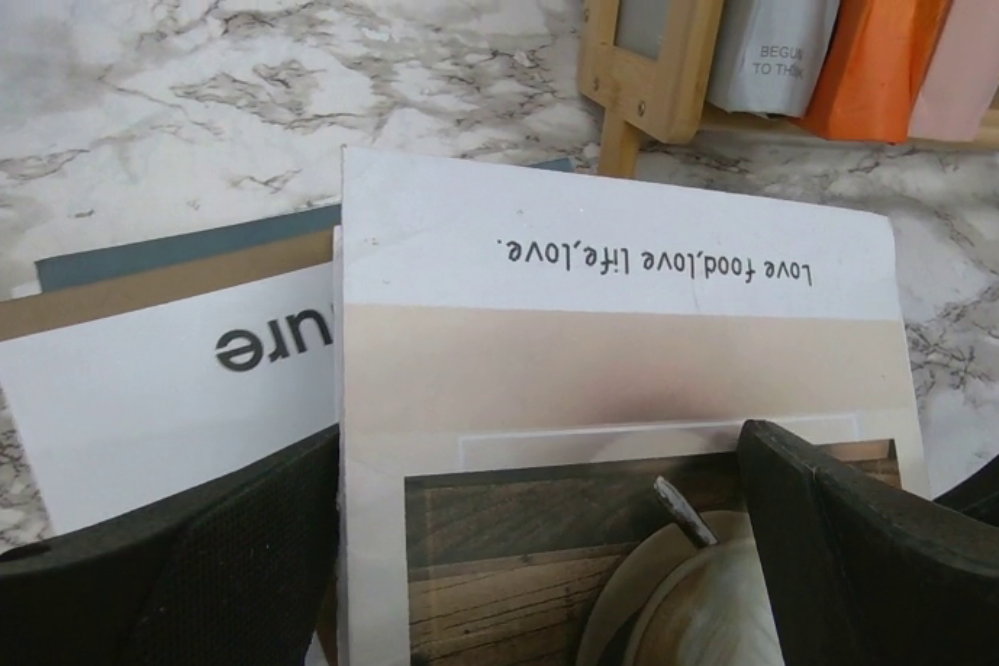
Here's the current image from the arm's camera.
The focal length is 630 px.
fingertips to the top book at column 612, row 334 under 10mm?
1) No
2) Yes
1)
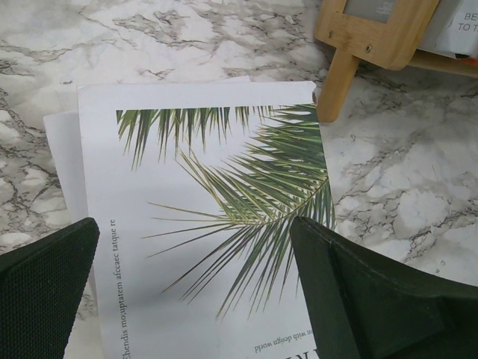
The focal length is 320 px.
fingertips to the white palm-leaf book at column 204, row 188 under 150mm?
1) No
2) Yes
2)
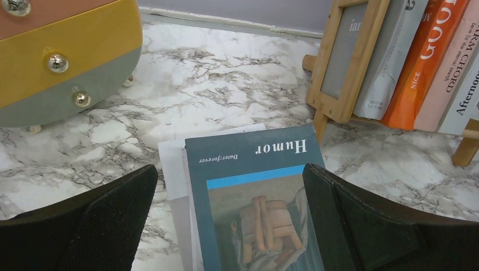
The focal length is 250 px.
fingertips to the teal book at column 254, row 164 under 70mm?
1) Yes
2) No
2)
